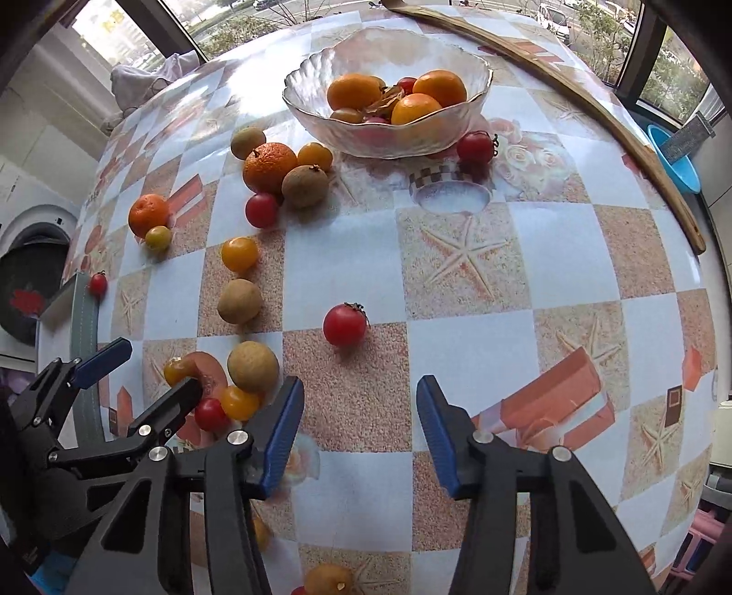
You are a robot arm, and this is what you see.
* **depth at pixel (195, 216):** 18.5 cm
* **pixel (259, 117) or pixel (353, 395) in front:** pixel (353, 395)
* **pixel (184, 153) → pixel (353, 395) length:** 28.2 cm
* **more remote of pixel (287, 538) and pixel (150, 159):** pixel (150, 159)
* **pixel (184, 153)/pixel (371, 348) farther from lens:** pixel (184, 153)
